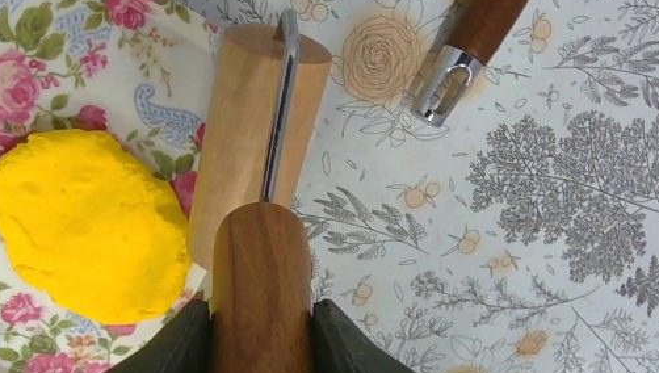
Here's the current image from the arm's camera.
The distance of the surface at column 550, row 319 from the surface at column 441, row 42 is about 19.5 centimeters.
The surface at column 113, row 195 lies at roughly 24.4 centimeters from the camera.
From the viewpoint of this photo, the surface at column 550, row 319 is 37.5 centimeters away.
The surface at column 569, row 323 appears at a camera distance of 38.0 centimeters.
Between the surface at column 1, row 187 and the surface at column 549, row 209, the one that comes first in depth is the surface at column 1, row 187.
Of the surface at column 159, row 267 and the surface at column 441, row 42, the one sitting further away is the surface at column 441, row 42.
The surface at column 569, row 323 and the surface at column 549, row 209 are 8.6 centimeters apart.
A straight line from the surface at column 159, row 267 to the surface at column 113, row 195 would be 4.0 centimeters long.
